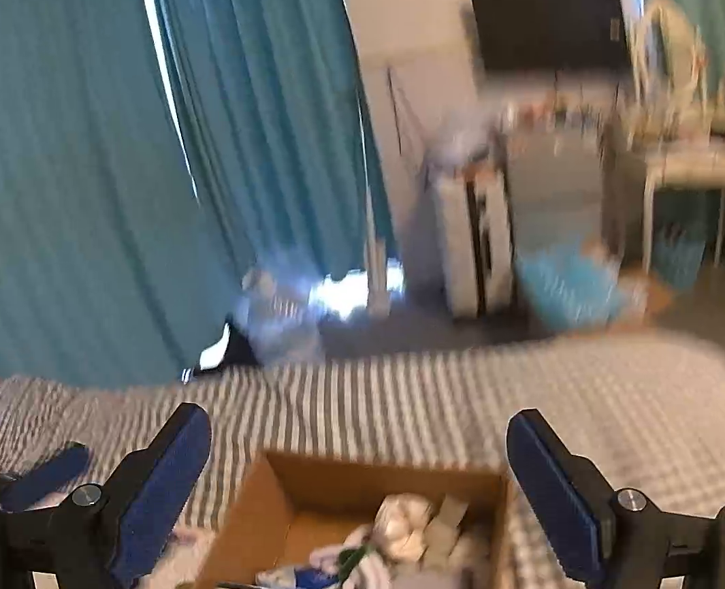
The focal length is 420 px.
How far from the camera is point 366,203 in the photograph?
2018 millimetres

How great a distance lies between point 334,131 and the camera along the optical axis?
1928mm

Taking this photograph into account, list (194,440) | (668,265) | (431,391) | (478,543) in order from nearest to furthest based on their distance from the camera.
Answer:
(194,440)
(478,543)
(431,391)
(668,265)

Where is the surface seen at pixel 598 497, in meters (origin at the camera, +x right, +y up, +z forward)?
(0.050, -0.043, 0.071)

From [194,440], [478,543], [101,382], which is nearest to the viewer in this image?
[194,440]

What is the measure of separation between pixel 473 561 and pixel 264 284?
4.541 feet

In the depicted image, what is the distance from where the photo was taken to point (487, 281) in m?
1.69

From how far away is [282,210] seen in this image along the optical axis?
2.13m

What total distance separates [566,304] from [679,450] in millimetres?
974

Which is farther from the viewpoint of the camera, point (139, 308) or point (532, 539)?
point (139, 308)

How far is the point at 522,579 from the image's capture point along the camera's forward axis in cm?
28.7

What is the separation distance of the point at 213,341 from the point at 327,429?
5.381 feet

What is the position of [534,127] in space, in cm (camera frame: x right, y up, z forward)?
(65.6, 63.5, 141.6)

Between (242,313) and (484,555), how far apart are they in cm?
152.2

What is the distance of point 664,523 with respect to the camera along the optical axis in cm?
5.8

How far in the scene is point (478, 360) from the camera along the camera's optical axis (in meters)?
0.56

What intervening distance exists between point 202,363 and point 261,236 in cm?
74.9

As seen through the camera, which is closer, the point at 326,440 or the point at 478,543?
the point at 478,543

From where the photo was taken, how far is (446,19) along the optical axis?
5.051 ft

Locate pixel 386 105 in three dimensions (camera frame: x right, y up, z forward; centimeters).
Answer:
(11.0, 86.7, 178.9)

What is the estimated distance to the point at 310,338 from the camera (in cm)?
166.9

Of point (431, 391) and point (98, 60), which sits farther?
point (98, 60)

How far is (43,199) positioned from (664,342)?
1.64m
